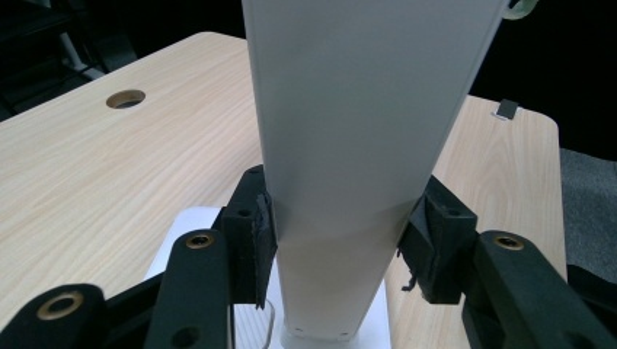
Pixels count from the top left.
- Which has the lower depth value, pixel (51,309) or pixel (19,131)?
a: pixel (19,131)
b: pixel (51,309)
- b
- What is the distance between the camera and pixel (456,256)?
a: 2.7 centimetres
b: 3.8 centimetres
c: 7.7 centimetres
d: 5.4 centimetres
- c
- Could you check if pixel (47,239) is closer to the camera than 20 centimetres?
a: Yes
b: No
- b
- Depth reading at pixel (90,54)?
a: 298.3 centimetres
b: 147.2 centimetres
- b
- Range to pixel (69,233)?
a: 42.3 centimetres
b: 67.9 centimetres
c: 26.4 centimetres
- c
